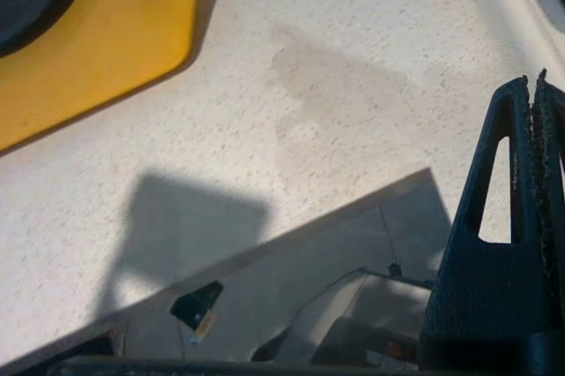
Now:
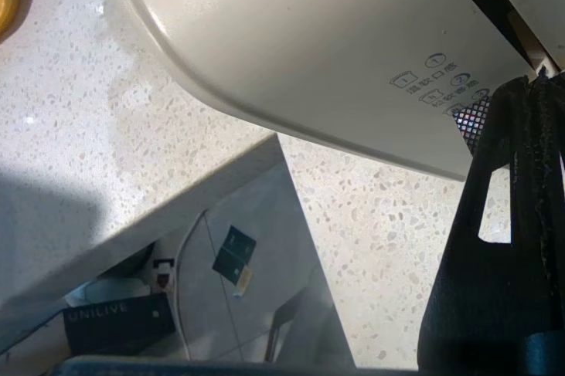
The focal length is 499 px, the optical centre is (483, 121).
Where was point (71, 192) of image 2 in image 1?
[237, 201]
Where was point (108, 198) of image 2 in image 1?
[275, 207]
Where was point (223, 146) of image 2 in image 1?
[385, 173]
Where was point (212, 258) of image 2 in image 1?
[173, 300]
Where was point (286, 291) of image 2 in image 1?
[253, 336]
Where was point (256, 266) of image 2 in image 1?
[222, 310]
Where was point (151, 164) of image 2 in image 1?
[317, 183]
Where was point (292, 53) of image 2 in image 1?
out of view
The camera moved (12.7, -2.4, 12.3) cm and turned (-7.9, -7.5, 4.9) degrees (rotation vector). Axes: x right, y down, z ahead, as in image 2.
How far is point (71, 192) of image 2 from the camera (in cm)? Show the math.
Same point in image 1: (237, 201)
Lens distortion: too large to triangulate
Estimated depth ≈ 32.8 cm
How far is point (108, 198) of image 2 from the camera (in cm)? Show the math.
Same point in image 1: (275, 207)
Lens distortion: too large to triangulate
Estimated depth ≈ 31.6 cm
